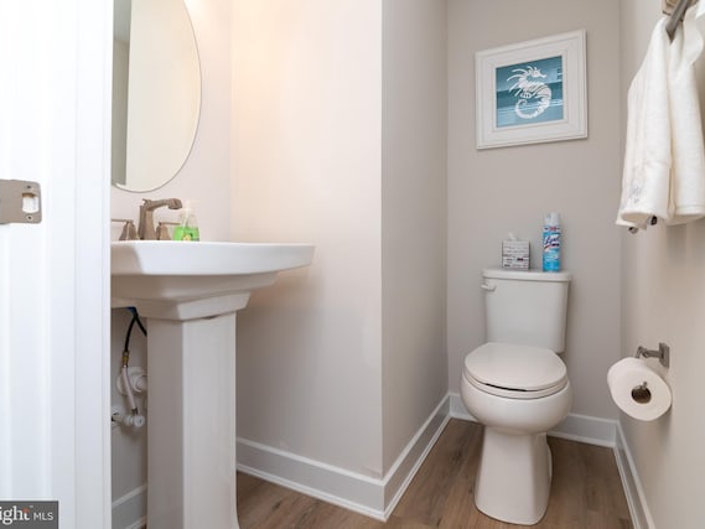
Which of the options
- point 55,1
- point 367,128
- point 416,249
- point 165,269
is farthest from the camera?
point 416,249

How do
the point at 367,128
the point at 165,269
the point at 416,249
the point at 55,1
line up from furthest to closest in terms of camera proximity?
1. the point at 416,249
2. the point at 367,128
3. the point at 165,269
4. the point at 55,1

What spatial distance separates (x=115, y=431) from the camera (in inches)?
44.8

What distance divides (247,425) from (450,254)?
4.06 feet

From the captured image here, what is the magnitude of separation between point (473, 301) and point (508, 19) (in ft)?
4.58

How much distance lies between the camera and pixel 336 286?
1268mm

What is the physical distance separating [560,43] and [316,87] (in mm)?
1189

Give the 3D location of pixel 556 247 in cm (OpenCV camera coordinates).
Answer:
(91, -8, 157)

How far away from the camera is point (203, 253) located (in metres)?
0.77

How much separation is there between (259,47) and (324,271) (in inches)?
36.3

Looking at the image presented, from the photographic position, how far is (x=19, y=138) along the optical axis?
1.60ft

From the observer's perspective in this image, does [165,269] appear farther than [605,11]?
No

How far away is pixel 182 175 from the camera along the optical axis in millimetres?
1333

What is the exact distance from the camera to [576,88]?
1.59 meters

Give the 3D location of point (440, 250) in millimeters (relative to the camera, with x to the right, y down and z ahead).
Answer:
(443, -68, 1797)

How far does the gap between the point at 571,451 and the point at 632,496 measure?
370 millimetres

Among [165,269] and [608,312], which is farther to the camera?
[608,312]

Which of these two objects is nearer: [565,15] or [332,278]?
[332,278]

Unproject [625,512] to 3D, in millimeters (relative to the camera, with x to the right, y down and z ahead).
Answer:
(903, 821, 1159)

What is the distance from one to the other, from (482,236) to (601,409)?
37.2 inches

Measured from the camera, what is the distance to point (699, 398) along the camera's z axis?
636 millimetres

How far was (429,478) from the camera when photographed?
54.2 inches

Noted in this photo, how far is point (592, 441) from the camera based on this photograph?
62.3 inches
